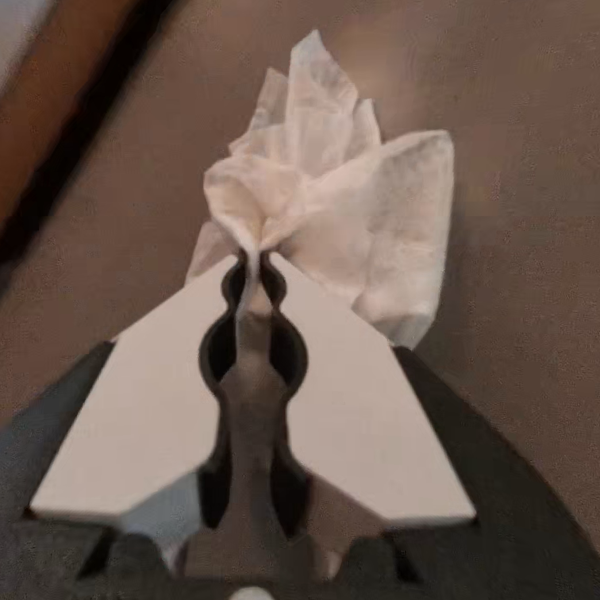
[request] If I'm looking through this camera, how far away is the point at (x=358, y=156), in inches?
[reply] 5.6
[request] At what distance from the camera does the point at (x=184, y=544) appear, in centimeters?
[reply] 15.2
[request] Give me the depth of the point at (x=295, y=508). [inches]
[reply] 2.9
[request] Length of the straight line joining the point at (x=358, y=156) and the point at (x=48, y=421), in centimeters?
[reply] 11.1
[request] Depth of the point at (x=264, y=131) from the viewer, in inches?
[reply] 6.1
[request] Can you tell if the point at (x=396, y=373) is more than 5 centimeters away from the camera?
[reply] Yes
